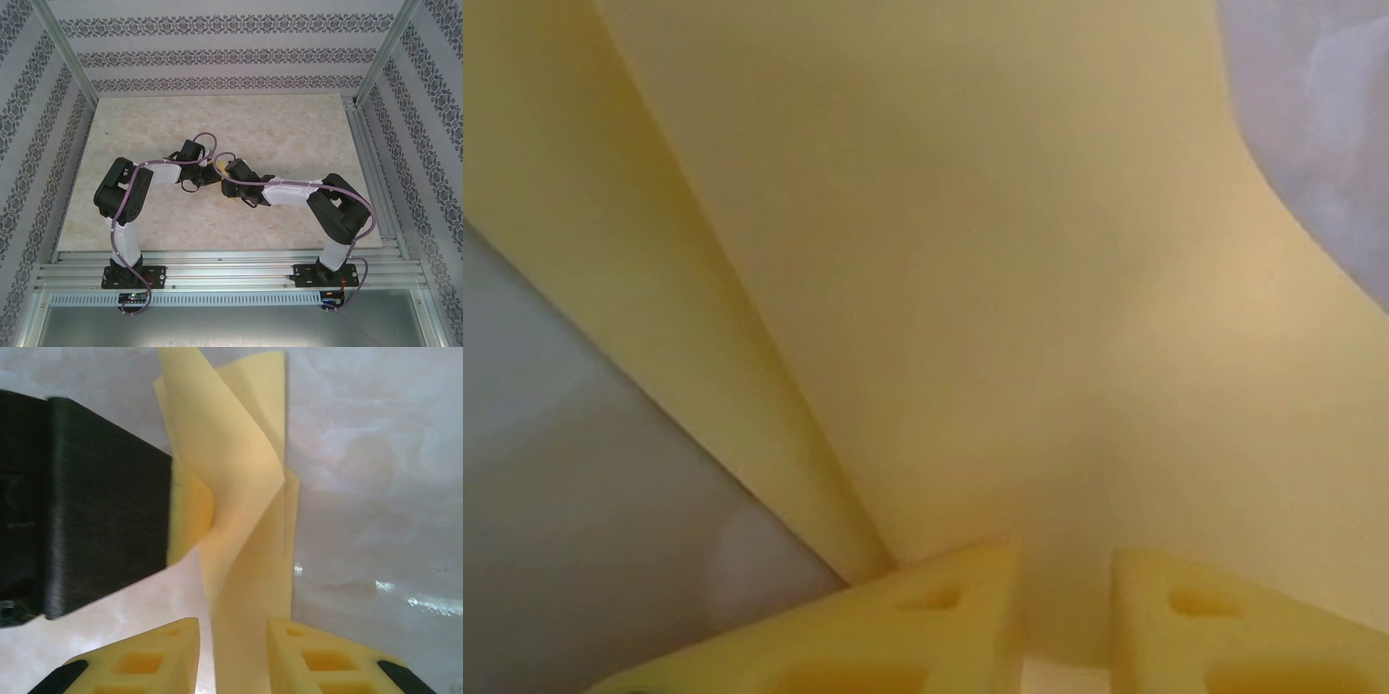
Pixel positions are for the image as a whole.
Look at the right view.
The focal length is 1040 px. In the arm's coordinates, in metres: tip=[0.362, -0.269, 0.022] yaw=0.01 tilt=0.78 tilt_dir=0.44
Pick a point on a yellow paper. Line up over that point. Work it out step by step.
Yellow paper: at (921, 105)
Going straight down, the gripper lands at: (1052, 586)
Error right in the picture ≈ -0.014 m
Error up in the picture ≈ 0.045 m
Picture right, in the arm's axes = (cos(yaw), sin(yaw)) = (cos(0.01), sin(0.01)) = (1.000, 0.010)
Picture up, in the arm's axes = (-sin(yaw), cos(yaw)) = (-0.010, 1.000)
Move = error right * picture right + error up * picture up = -0.014 * (1.000, 0.010) + 0.045 * (-0.010, 1.000) = (-0.014, 0.045) m
Goal = tip + move = (0.362, -0.269) + (-0.014, 0.045) = (0.348, -0.224) m
Length of the move = sqrt((-0.014)^2 + 0.045^2) = 0.047 m
Lined up before moving (within 0.02 m)? 0.047 >= 0.02, so no
